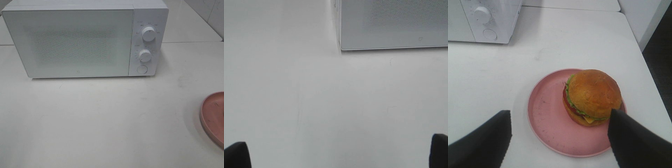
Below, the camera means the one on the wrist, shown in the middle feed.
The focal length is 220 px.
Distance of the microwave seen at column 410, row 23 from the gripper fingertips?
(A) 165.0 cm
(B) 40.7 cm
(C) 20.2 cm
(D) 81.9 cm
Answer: B
